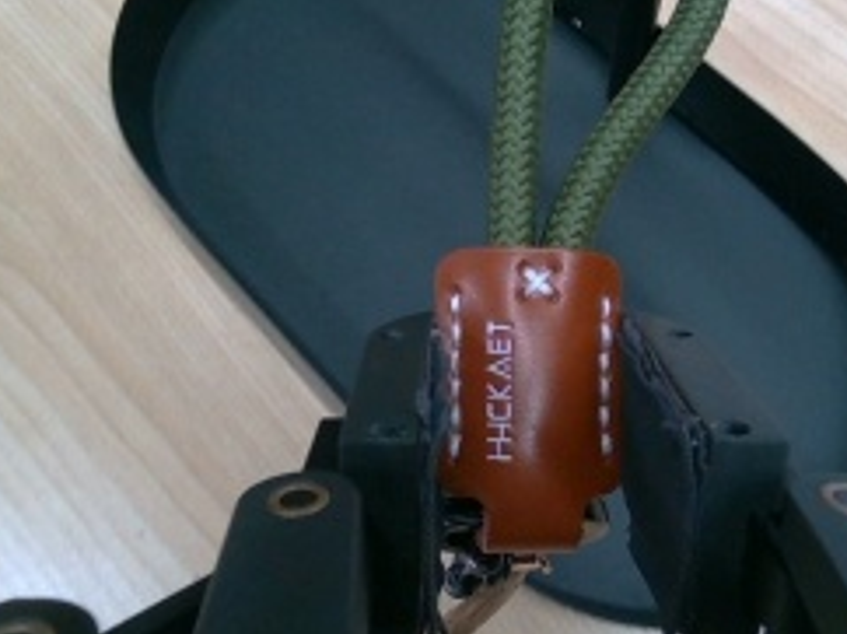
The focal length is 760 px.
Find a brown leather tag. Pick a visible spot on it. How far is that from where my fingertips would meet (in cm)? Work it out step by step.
Where the fingertips would meet: pixel (524, 376), depth ≈ 11.2 cm
Brown leather tag: pixel (523, 299), depth ≈ 9.1 cm
Forward = object depth - fingertip depth = 9.1 - 11.2 = -2.1 cm
Right of the fingertips ≈ -0.2 cm
Down from the fingertips ≈ -1.0 cm
Distance = √(forward² + right² + down²) = √((-2.1)² + (-0.2)² + (-1.0)²) = 2.3 cm
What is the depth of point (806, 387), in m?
0.238
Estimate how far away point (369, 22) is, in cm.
28.5
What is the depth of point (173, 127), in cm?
28.0
